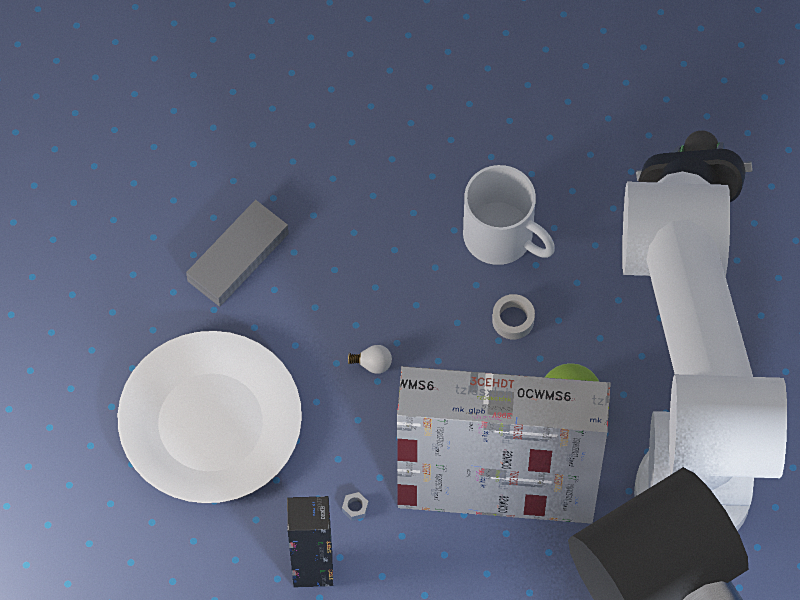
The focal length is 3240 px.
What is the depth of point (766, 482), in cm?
356.6
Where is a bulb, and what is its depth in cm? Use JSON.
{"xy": [373, 359], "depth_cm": 359.2}
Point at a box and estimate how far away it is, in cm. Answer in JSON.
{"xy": [500, 444], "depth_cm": 334.4}
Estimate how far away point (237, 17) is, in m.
3.792
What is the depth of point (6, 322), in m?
3.642
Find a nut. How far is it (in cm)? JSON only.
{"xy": [352, 499], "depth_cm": 355.1}
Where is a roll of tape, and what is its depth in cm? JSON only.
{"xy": [517, 303], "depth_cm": 363.7}
